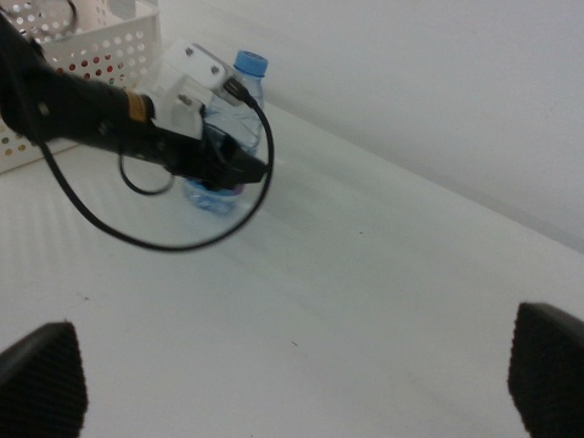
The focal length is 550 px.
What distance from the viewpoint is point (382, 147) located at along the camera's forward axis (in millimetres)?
777

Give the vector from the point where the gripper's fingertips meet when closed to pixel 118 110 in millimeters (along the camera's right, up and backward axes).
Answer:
(-140, 119, -315)

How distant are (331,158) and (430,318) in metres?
0.267

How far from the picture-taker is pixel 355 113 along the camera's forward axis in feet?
2.559

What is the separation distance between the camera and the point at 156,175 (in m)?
0.652

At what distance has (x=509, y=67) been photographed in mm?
617

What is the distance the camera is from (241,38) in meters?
0.859

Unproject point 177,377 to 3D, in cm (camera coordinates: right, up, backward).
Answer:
(-9.4, -13.0, -44.5)

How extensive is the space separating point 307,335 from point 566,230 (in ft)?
1.183

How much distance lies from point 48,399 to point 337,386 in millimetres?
373

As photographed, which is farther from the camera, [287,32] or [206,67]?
[287,32]

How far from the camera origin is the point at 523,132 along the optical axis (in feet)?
2.094

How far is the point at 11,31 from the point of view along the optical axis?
360 millimetres

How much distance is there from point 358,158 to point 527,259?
0.237m

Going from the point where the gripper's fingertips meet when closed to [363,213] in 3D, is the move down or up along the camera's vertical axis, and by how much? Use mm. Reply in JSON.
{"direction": "up", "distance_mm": 39}

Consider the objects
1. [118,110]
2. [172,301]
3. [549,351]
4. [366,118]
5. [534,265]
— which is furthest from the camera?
[366,118]

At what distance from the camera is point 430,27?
0.654 metres

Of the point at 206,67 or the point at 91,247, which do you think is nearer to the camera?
the point at 206,67

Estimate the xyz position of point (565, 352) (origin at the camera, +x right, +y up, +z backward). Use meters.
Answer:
(0.048, -0.023, -0.099)

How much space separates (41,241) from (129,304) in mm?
131

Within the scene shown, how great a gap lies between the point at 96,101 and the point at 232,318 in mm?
219

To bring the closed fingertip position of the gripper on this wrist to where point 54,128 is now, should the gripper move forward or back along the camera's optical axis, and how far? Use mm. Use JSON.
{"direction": "forward", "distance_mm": 288}

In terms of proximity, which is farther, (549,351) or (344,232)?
(344,232)

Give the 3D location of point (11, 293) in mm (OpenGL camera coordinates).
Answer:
(-258, -69, -497)

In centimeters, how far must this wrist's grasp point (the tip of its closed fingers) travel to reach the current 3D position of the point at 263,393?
34.1

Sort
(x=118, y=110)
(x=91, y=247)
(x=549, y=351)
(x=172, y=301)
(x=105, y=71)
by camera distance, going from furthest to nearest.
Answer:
(x=105, y=71)
(x=91, y=247)
(x=172, y=301)
(x=118, y=110)
(x=549, y=351)

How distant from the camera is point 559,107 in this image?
60.2 centimetres
